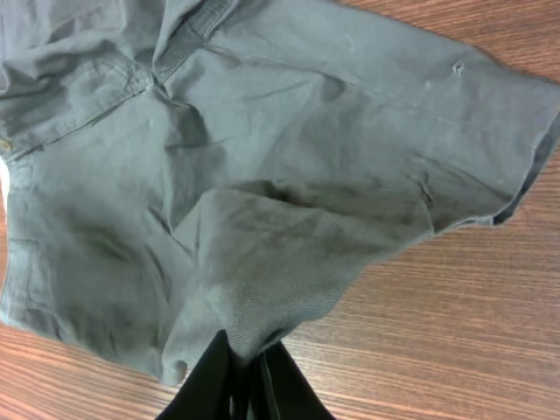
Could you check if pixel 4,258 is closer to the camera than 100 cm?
Yes.
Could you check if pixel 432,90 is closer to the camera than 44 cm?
Yes.
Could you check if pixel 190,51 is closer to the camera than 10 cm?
No.
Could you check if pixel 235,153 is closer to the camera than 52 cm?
Yes.
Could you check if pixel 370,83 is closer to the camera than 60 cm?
Yes.
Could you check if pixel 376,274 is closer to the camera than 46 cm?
Yes.
